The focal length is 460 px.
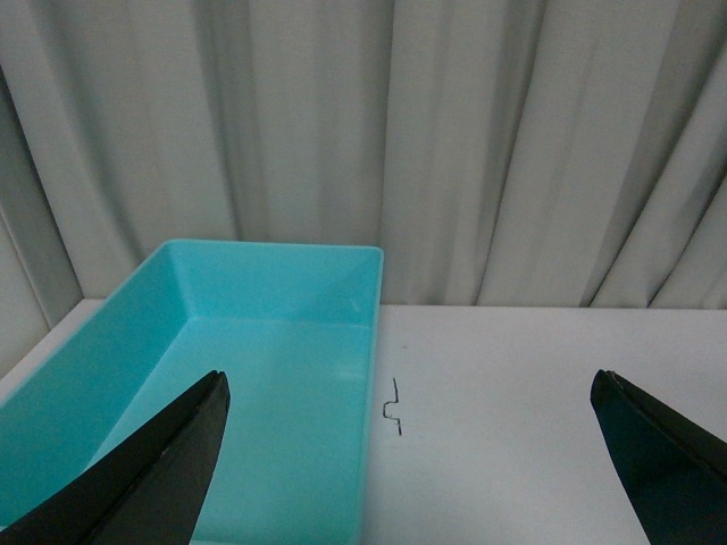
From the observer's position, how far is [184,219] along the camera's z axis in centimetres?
51.0

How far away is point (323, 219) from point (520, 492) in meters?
0.331

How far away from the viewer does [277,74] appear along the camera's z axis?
422 mm

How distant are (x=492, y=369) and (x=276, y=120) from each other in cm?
33.9

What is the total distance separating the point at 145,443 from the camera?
0.074m

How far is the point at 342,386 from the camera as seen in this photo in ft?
1.485

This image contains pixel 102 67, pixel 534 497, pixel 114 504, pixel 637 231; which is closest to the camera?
pixel 114 504

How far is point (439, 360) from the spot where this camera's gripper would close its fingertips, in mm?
403

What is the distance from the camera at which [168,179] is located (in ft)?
1.581

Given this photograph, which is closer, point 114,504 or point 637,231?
point 114,504

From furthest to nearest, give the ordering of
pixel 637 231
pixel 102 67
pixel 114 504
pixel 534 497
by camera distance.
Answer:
pixel 637 231, pixel 102 67, pixel 534 497, pixel 114 504

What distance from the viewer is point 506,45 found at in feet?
1.333

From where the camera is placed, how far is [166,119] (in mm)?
444

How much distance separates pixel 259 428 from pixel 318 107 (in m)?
0.308

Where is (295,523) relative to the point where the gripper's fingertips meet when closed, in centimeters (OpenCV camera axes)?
(-5.9, 16.1, 23.3)

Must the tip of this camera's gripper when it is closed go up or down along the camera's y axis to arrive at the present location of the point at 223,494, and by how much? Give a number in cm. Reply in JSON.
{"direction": "down", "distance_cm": 14.8}

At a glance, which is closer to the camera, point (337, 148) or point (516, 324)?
point (337, 148)

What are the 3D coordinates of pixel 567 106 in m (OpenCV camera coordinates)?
(0.190, -0.161, 0.420)

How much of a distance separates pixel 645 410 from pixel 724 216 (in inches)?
21.36

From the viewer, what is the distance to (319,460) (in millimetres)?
381

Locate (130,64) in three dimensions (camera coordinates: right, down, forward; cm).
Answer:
(-22.2, -20.5, 42.8)

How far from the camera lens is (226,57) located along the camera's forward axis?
429mm

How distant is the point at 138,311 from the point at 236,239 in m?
0.135

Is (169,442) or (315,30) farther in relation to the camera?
(315,30)

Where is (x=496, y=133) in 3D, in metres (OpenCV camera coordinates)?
(0.134, -0.146, 0.454)

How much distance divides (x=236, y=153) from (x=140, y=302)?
0.183m

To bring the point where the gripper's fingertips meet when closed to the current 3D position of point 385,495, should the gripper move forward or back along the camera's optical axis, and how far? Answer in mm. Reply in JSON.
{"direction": "forward", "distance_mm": 256}
